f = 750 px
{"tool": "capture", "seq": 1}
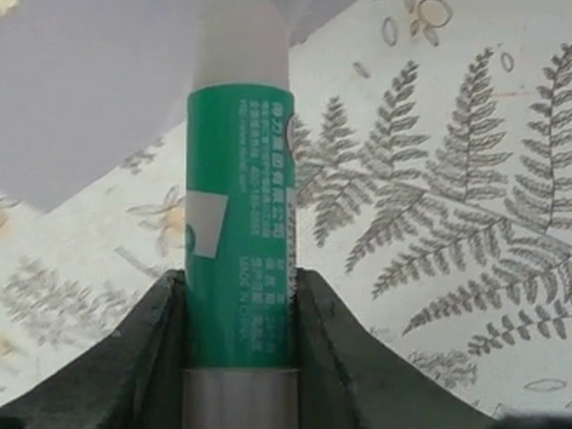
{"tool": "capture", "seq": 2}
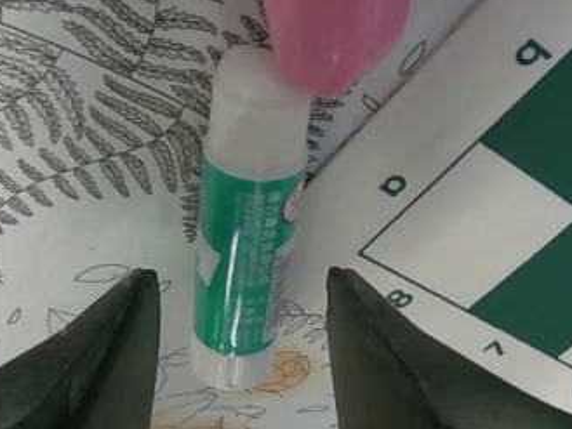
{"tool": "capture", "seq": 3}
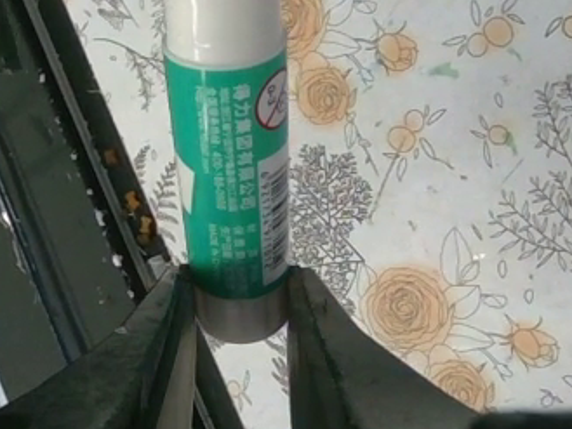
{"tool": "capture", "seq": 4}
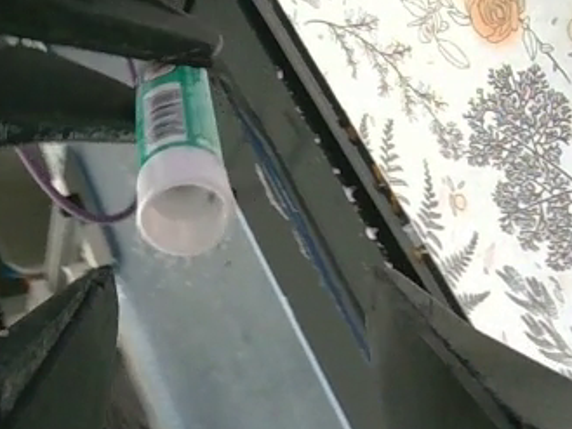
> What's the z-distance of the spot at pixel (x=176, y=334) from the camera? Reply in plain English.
Seen from the camera, the spot at pixel (x=176, y=334) lies at a depth of 29.0 in.
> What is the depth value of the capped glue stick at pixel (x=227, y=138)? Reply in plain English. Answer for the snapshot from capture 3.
The capped glue stick at pixel (x=227, y=138) lies at roughly 4.5 in from the camera.
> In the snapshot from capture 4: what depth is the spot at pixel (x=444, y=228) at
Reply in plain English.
The distance between the lens and the spot at pixel (x=444, y=228) is 14.4 in.
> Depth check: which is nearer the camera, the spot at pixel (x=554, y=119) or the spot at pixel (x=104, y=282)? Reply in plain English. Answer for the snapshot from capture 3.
In the comparison between the spot at pixel (x=554, y=119) and the spot at pixel (x=104, y=282), the closer to the camera is the spot at pixel (x=554, y=119).
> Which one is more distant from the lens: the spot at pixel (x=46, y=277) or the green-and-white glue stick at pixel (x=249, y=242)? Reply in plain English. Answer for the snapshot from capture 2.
Out of the spot at pixel (x=46, y=277) and the green-and-white glue stick at pixel (x=249, y=242), the one further from the camera is the spot at pixel (x=46, y=277).
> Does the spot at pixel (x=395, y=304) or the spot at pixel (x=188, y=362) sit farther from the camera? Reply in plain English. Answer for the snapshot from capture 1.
Between the spot at pixel (x=395, y=304) and the spot at pixel (x=188, y=362), the more distant from the lens is the spot at pixel (x=395, y=304).
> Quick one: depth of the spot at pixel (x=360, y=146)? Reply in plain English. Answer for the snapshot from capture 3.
The distance from the camera to the spot at pixel (x=360, y=146) comes out to 13.8 in.
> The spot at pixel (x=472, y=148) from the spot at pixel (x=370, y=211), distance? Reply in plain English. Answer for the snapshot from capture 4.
The 3D distance between the spot at pixel (x=472, y=148) and the spot at pixel (x=370, y=211) comes to 3.6 in.
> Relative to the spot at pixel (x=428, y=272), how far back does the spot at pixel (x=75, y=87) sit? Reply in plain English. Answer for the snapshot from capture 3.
Relative to the camera, the spot at pixel (x=75, y=87) is deeper than the spot at pixel (x=428, y=272) by 2.9 in.
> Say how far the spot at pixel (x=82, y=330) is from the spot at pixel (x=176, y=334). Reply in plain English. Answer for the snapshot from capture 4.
In the real scene, the spot at pixel (x=82, y=330) and the spot at pixel (x=176, y=334) are separated by 24.9 in, point to point.
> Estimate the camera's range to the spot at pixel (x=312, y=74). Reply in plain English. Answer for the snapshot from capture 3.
The spot at pixel (x=312, y=74) sits 14.0 in from the camera.
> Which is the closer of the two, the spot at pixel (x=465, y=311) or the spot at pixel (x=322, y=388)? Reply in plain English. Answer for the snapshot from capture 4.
Checking the spot at pixel (x=465, y=311) against the spot at pixel (x=322, y=388), the one with less depth is the spot at pixel (x=465, y=311).
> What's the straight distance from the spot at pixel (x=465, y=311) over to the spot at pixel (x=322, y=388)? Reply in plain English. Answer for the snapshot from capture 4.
The real-world distance between the spot at pixel (x=465, y=311) and the spot at pixel (x=322, y=388) is approximately 6.5 in.
